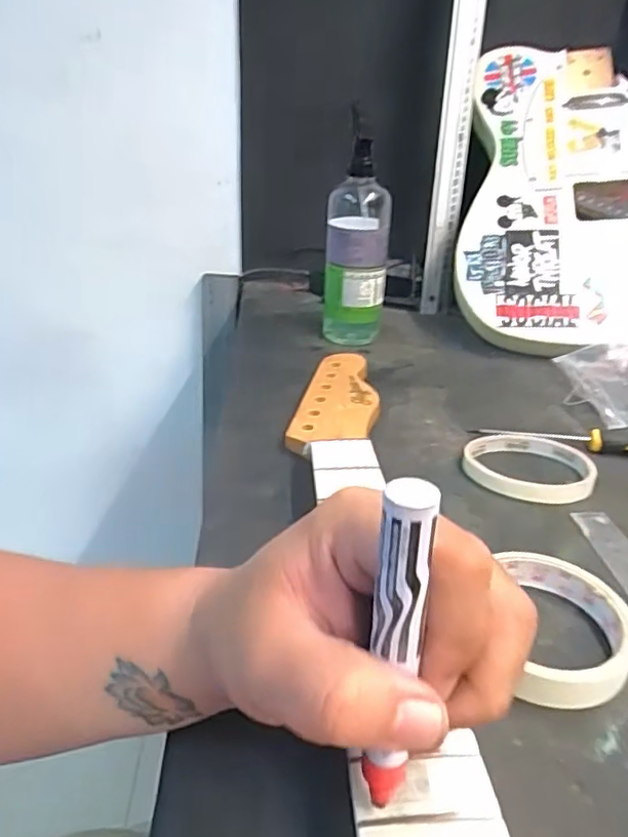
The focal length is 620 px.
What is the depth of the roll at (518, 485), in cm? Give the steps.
Endpoints: (462, 455), (596, 481)
Actual size ≈ 10.4 cm
Apparent size = sqrt((596 - 462)^2 + (481 - 455)^2) = 136 px
Depth = focal length * actual size / apparent size = 620 * 10.4 / 136 = 47.4 cm
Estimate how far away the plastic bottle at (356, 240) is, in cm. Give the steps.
Endpoints: (356, 105), (346, 347)
Actual size ≈ 26.0 cm
Apparent size = sqrt((356 - 346)^2 + (347 - 105)^2) = 242 px
Depth = focal length * actual size / apparent size = 620 * 26.0 / 242 = 66.6 cm
